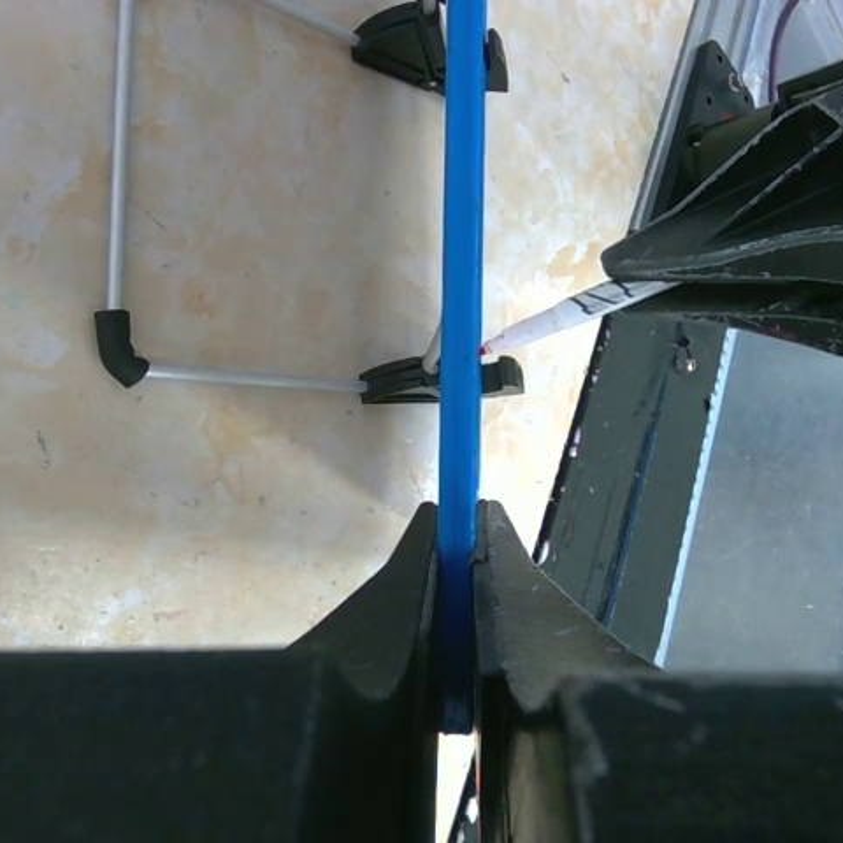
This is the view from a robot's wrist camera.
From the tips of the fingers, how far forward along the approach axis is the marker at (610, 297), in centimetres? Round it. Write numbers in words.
eleven centimetres
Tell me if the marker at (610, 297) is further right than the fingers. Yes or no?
yes
